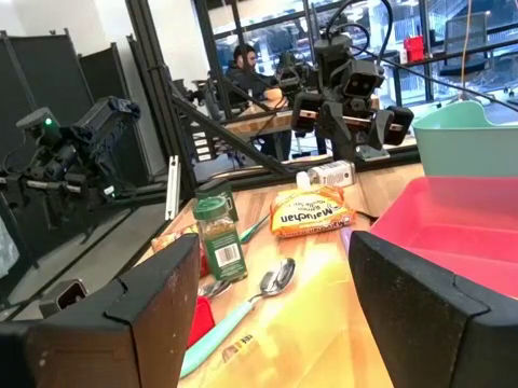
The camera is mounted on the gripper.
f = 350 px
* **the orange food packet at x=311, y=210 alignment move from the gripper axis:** right: 8.1 centimeters, down: 15.6 centimeters
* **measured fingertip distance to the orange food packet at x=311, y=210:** 42.7 centimeters
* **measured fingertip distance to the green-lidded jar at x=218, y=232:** 31.9 centimeters
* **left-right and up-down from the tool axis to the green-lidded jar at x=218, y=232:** left: 4.8 centimeters, down: 13.8 centimeters
